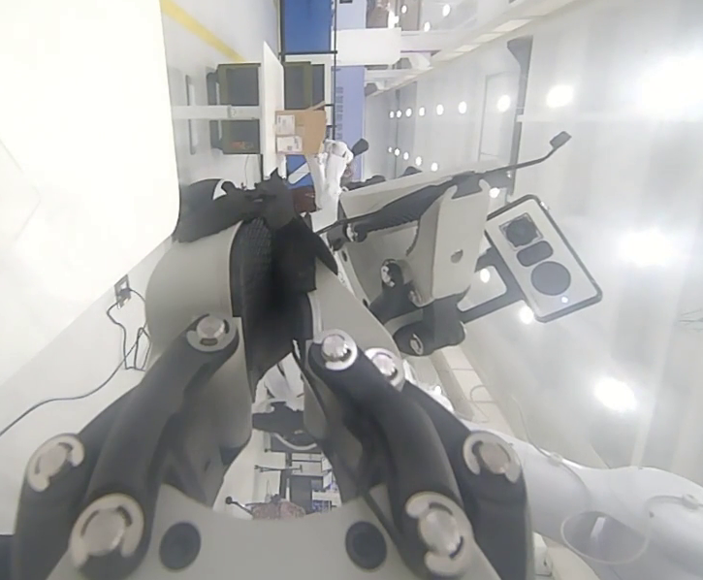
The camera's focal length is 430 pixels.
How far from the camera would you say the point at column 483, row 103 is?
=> 20.6 feet
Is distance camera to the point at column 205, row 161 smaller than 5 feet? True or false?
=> false
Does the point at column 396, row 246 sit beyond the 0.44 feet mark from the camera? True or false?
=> true
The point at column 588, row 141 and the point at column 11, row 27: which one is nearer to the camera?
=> the point at column 11, row 27
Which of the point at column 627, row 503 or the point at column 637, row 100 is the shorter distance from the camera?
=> the point at column 627, row 503
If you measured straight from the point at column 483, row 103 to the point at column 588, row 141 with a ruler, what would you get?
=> 5.8 feet
